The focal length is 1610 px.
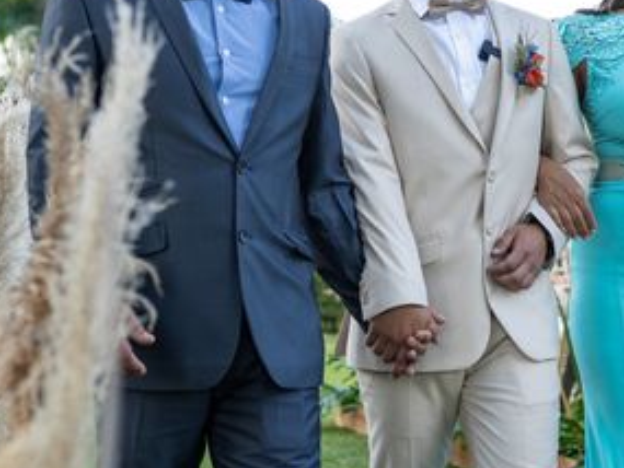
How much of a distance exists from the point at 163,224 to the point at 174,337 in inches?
9.5

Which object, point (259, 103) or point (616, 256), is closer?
point (259, 103)

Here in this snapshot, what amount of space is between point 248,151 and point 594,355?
4.97 ft

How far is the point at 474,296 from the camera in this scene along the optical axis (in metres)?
4.09

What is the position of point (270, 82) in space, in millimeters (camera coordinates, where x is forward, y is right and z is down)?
(3512, -91, -330)

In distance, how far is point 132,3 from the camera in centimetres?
344

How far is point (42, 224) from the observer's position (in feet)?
3.96

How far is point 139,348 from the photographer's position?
136 inches

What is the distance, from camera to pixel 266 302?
11.3ft

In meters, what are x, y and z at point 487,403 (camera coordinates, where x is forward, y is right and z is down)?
(4.10, 0.44, 0.43)

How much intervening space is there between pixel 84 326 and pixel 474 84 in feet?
11.0

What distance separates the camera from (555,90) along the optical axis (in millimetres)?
4277

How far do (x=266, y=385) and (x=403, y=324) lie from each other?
628 millimetres

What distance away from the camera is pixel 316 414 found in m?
3.55

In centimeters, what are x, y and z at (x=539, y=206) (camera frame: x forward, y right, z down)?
(416, 58, -7)

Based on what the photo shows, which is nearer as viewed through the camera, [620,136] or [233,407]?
[233,407]

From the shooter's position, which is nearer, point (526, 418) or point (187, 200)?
point (187, 200)

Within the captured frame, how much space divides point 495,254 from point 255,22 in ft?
3.08

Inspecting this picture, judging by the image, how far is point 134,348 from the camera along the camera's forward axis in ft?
11.3

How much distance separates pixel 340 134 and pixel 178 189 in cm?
58

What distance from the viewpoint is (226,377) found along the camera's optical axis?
344cm
